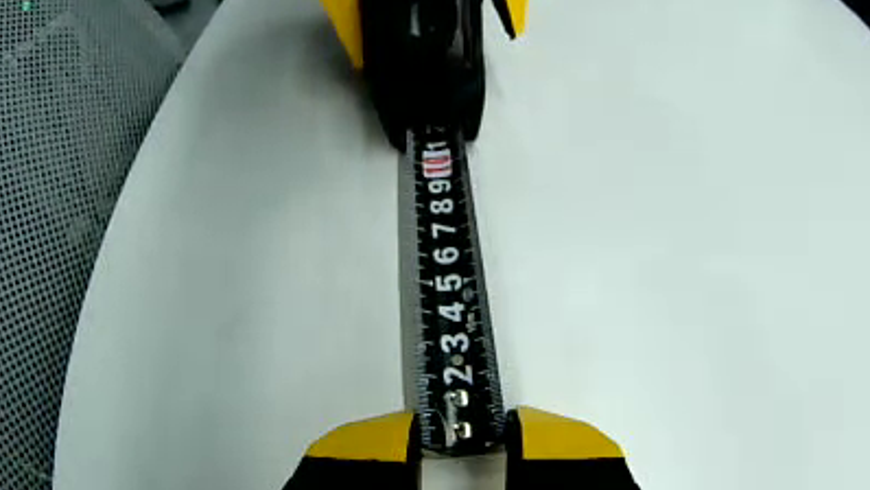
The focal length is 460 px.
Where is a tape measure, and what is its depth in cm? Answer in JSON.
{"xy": [455, 381], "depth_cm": 12.0}
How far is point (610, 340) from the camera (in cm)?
13.5
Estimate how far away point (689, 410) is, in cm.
11.8
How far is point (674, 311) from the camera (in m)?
0.139
